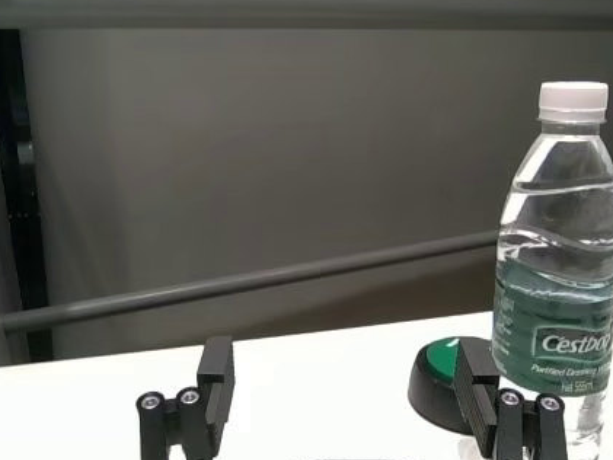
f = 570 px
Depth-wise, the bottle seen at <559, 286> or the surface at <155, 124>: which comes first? The bottle seen at <559, 286>.
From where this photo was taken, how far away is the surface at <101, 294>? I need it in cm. Roughly 84.8 cm.
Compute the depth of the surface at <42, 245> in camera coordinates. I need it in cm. Roughly 81.8 cm.
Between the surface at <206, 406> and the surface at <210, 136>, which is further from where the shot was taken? The surface at <210, 136>.
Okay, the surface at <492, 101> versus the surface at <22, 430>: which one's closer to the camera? The surface at <22, 430>.
